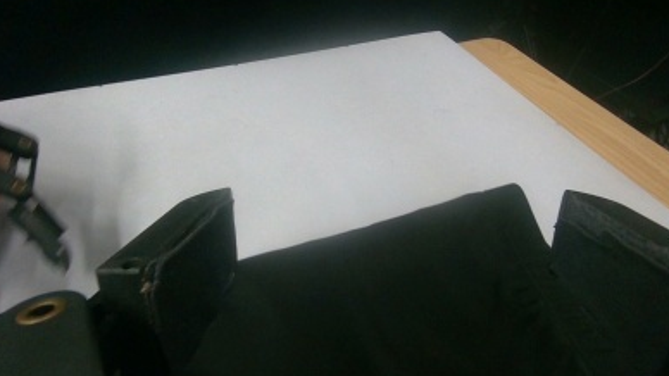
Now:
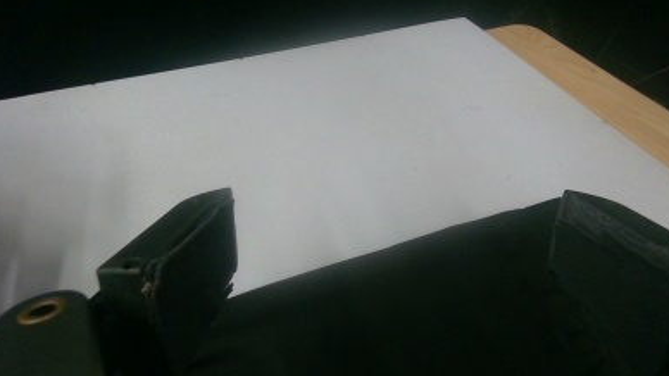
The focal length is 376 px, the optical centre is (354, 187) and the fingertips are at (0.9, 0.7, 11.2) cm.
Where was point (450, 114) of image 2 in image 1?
[424, 116]
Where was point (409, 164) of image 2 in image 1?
[385, 157]
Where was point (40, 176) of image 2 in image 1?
[54, 166]
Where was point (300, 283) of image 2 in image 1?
[289, 255]
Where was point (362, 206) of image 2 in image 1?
[343, 192]
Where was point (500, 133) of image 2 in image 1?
[467, 132]
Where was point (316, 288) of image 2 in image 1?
[302, 258]
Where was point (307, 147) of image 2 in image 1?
[297, 142]
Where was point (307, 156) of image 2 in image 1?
[297, 150]
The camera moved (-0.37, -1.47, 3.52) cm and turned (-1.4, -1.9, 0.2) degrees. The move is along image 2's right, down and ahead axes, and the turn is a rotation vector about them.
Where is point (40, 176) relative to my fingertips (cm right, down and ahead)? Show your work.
In image 1: (54, 166)
Lens distortion: small
Without the rotation = (54, 166) rotated by (1.4, 1.9, -0.2) degrees = (73, 158)
Disparity in x = 73 - 40 = 33 px
Pixels from centre = 73 - 354 = -281 px
Depth = (focal length * move right - pixels from centre * move ahead) / disparity = (376 * (-0.37) - (-281) * 3.52) / 33 = (-139.12 - (-989.12)) / 33 = 850 / 33 = 25.8 cm
Right of the camera: about -21.8 cm
Down from the camera: about -0.7 cm
Offset = (right, down, depth) - fingertips = (-21.8, -0.7, 25.8) - (0.9, 0.7, 11.2) = (-22.7, -1.4, 14.6) cm
Between the fingers? no
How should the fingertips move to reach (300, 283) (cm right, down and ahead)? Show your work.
In image 1: (289, 255)
Lens distortion: small
Without the rotation = (289, 255) rotated by (1.4, 1.9, -0.2) degrees = (302, 245)
Disparity in y = 245 - 283 = -38 px
Pixels from centre = 245 - 187 = 58 px
Depth = (focal length * move down - pixels from centre * move ahead) / disparity = (376 * (-1.47) - 58 * 3.52) / (-38) = (-552.72 - 204.16) / (-38) = -756.88 / (-38) = 19.9 cm
Right of the camera = (x - centre x) * depth / focal length = (300 - 354) * 19.9 / 376 = -2.9 cm
Down from the camera = (y - centre y) * depth / focal length = (283 - 187) * 19.9 / 376 = 5.1 cm
Offset = (right, down, depth) - fingertips = (-2.9, 5.1, 19.9) - (0.9, 0.7, 11.2) = (-3.8, 4.4, 8.7) cm
Between the fingers? no
